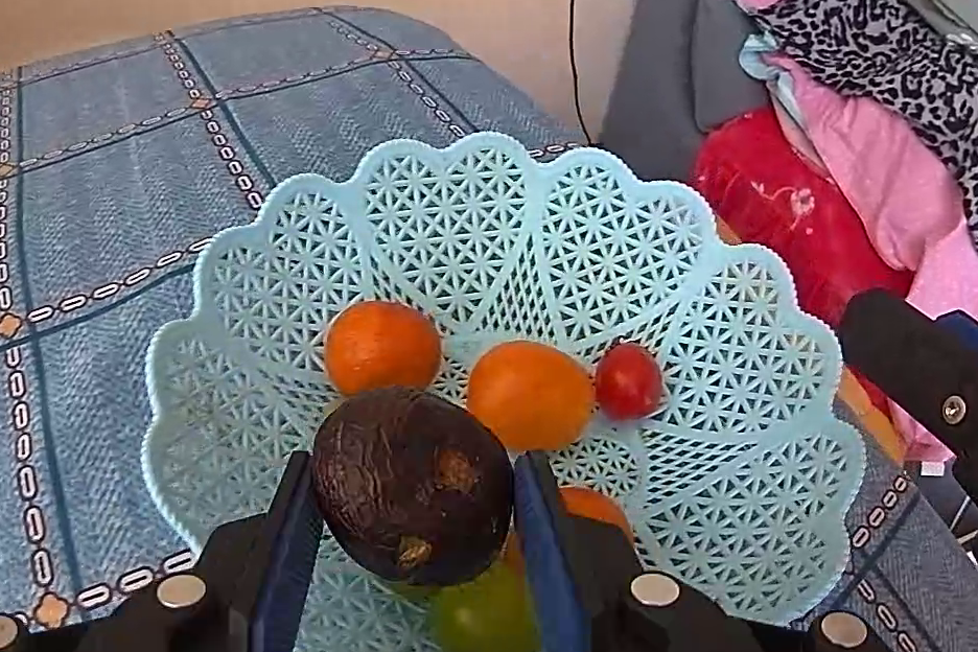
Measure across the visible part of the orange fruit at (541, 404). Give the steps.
Real size ≈ 4.0 cm
Opposite edges: (488, 351), (575, 438)
Size in pixels = sqrt((575 - 488)^2 + (438 - 351)^2) = 123 px
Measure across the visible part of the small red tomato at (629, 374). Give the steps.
Real size ≈ 2.7 cm
Opposite edges: (629, 343), (629, 419)
Size in pixels = 419 - 343 = 76 px
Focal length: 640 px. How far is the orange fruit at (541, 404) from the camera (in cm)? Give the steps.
Distance = focal length * real size / size in pixels = 640 * 4.0 / 123 = 20.8 cm
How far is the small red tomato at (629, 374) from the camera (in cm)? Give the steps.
Distance = focal length * real size / size in pixels = 640 * 2.7 / 76 = 22.7 cm
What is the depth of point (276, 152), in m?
0.316
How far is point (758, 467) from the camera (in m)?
0.187
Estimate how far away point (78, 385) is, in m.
0.219
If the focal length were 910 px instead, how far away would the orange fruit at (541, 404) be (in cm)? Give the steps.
Distance = focal length * real size / size in pixels = 910 * 4.0 / 123 = 29.6 cm
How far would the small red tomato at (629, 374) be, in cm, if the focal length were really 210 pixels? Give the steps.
Distance = focal length * real size / size in pixels = 210 * 2.7 / 76 = 7.5 cm
